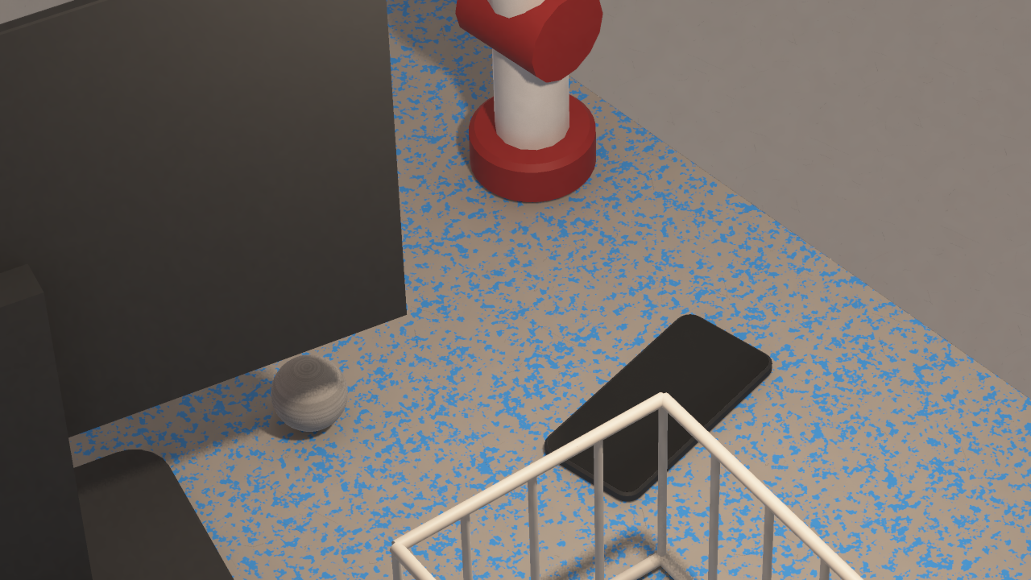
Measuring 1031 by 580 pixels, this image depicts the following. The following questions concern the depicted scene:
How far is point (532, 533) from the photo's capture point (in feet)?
6.605

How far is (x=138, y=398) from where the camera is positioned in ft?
6.654

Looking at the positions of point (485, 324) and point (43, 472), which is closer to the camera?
point (43, 472)

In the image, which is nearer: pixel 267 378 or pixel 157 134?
pixel 157 134

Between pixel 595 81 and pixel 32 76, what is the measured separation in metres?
1.733

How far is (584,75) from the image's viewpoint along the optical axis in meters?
3.537

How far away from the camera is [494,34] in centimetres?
226.1

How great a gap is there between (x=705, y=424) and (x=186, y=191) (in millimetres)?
416

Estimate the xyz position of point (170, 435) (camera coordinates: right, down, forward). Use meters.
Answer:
(-0.218, 0.092, 2.204)

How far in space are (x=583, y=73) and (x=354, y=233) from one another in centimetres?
153.8

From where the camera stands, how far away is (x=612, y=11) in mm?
3606

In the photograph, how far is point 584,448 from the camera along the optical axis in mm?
1990

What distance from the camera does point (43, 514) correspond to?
2.015 meters

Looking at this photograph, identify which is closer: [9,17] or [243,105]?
[243,105]

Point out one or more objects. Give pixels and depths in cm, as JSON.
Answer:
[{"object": "phone", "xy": [676, 369], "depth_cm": 222.3}]

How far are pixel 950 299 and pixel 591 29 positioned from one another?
3.612ft

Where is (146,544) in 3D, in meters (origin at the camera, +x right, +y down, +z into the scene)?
(-0.225, 0.155, 2.127)

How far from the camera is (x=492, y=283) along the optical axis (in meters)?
2.293
